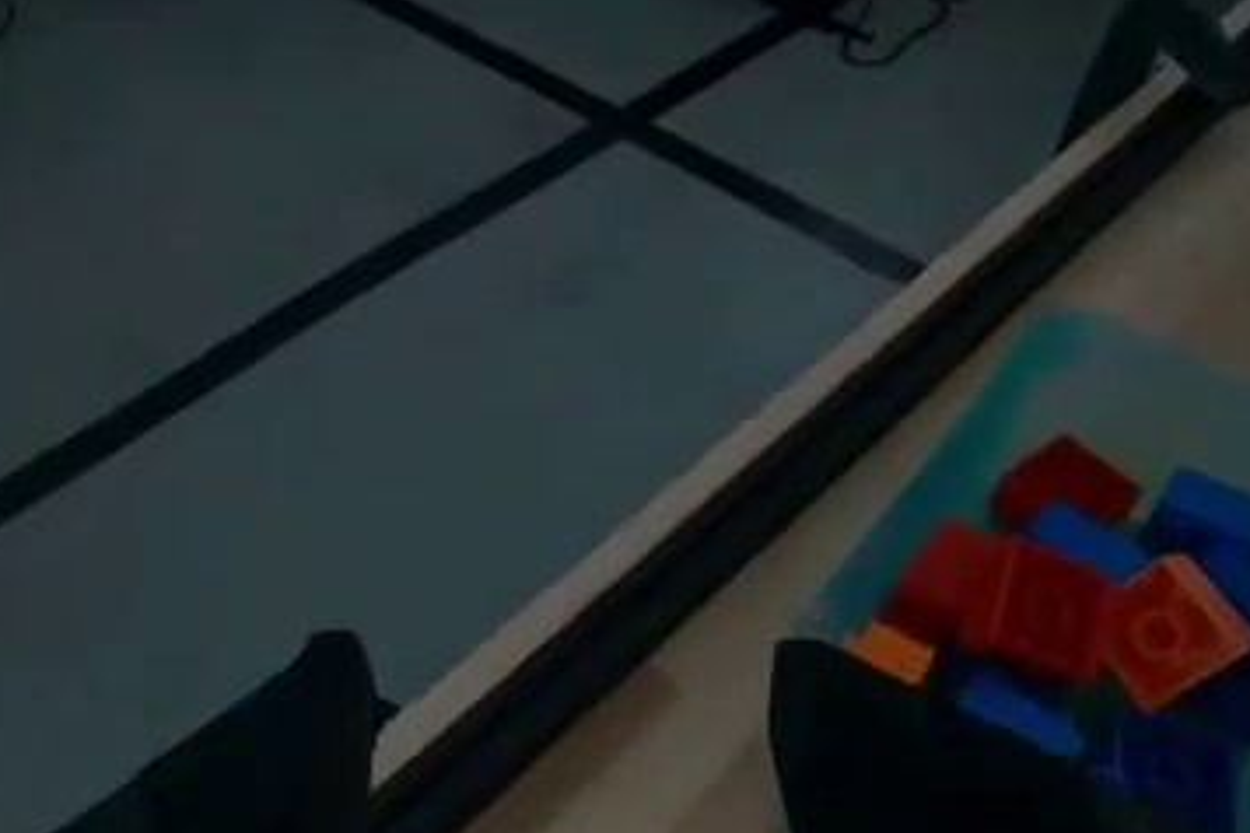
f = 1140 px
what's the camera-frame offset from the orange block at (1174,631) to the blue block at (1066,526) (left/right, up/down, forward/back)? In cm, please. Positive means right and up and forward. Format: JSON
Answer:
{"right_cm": -1.2, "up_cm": 2.8, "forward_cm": 3.5}
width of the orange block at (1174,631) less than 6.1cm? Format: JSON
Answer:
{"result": true}
